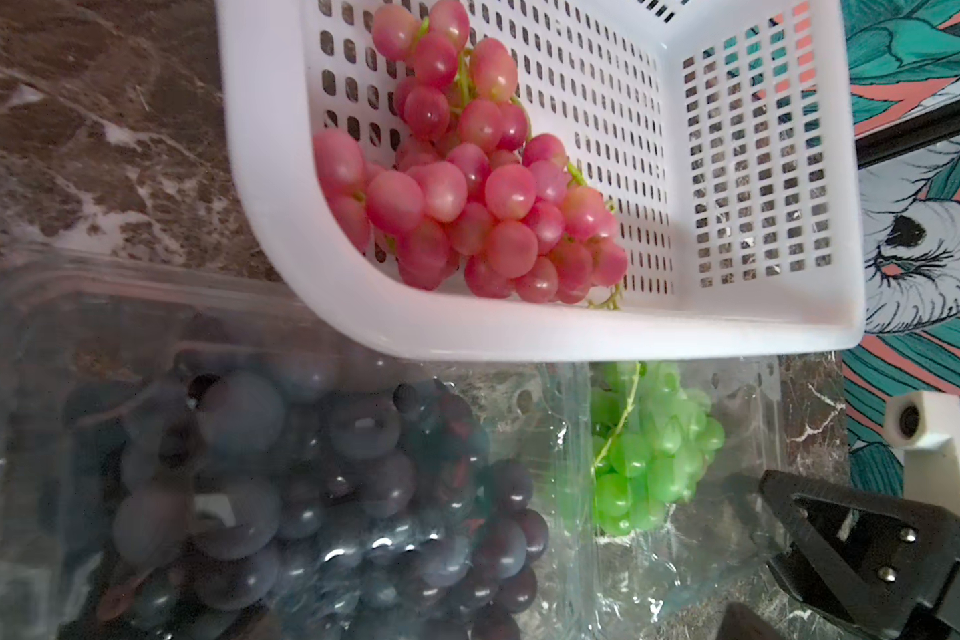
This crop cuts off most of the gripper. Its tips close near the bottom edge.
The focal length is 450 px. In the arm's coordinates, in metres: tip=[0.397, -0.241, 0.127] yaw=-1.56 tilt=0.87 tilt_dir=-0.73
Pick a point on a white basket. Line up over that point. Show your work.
White basket: pixel (685, 86)
Going straight down, the gripper lands at: (394, 575)
Offset right in the image ≈ 0.242 m
Offset up in the image ≈ 0.280 m
Image right, in the arm's axes = (cos(yaw), sin(yaw)) = (cos(-1.56), sin(-1.56)) = (0.011, -1.000)
Image up, in the arm's axes = (-sin(yaw), cos(yaw)) = (1.000, 0.011)
Move = offset right × image right + offset up × image up = 0.242 × (0.011, -1.000) + 0.280 × (1.000, 0.011) = (0.283, -0.239) m
New position = tip + move = (0.397, -0.241) + (0.283, -0.239) = (0.680, -0.480) m
Length of the move = √(0.283² + (-0.239)²) = 0.370 m
Lined up before moving (within 0.02 m)? 0.370 ≥ 0.02, so no
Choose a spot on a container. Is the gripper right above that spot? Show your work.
Container: pixel (61, 323)
Going straight down, the gripper lands at: (394, 575)
Offset right in the image ≈ -0.083 m
Offset up in the image ≈ 0.071 m
Image right, in the arm's axes = (cos(yaw), sin(yaw)) = (cos(-1.56), sin(-1.56)) = (0.011, -1.000)
Image up, in the arm's axes = (-sin(yaw), cos(yaw)) = (1.000, 0.011)
Move = offset right × image right + offset up × image up = -0.083 × (0.011, -1.000) + 0.071 × (1.000, 0.011) = (0.070, 0.084) m
New position = tip + move = (0.397, -0.241) + (0.070, 0.084) = (0.467, -0.157) m
Length of the move = √(0.070² + 0.084²) = 0.109 m
Lined up (within 0.02 m)? 0.109 ≥ 0.02, so no
